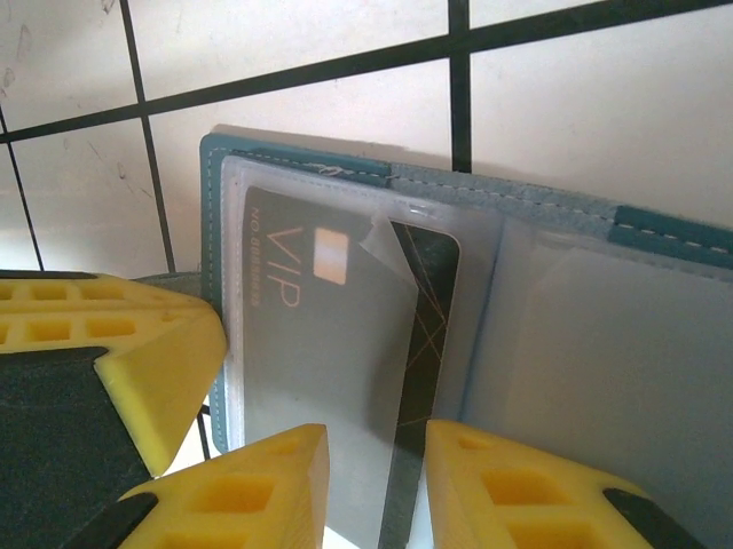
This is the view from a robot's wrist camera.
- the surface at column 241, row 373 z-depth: 12.5 cm
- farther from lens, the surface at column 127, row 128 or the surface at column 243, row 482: the surface at column 127, row 128
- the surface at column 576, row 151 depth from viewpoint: 7.5 cm
